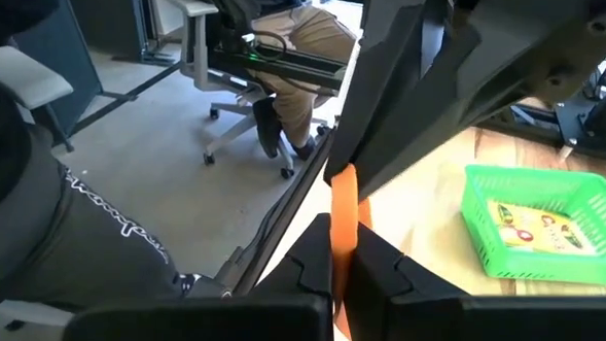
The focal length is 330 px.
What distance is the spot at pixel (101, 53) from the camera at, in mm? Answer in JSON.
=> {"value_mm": 2260}
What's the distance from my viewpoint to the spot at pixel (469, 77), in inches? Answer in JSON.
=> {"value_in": 3.2}
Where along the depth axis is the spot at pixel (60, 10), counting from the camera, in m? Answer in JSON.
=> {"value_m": 1.513}
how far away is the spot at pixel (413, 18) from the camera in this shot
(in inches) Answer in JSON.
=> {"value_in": 3.5}
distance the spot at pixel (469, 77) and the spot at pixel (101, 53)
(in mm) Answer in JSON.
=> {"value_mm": 2714}
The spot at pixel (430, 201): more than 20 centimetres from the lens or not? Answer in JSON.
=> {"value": true}
